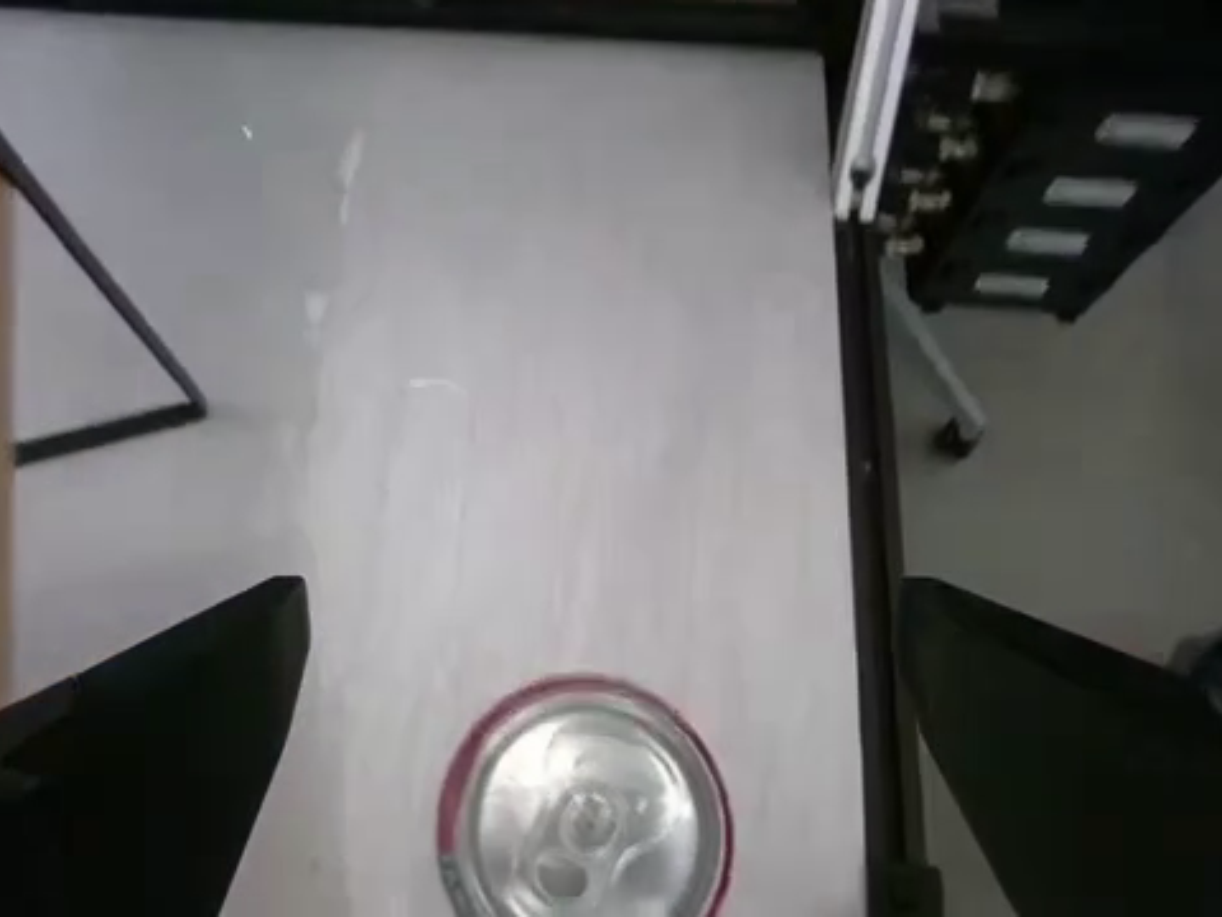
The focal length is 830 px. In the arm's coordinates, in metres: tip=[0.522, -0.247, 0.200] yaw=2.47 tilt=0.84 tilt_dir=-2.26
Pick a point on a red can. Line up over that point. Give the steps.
Red can: pixel (586, 818)
Spot straight below the gripper: (564, 726)
Gap right in the image ≈ 0.004 m
Gap up in the image ≈ -0.019 m
Image right, in the arm's axes = (cos(yaw), sin(yaw)) = (cos(2.47), sin(2.47)) = (-0.783, 0.622)
Image up, in the arm's axes = (-sin(yaw), cos(yaw)) = (-0.622, -0.783)
Move = gap right × image right + gap up × image up = 0.004 × (-0.783, 0.622) + (-0.019) × (-0.622, -0.783) = (0.009, 0.017) m
Target = tip + move = (0.522, -0.247) + (0.009, 0.017) = (0.531, -0.230) m
Length of the move = √(0.009² + 0.017²) = 0.019 m
Already lined up (within 0.02 m)? 0.019 < 0.02, so yes
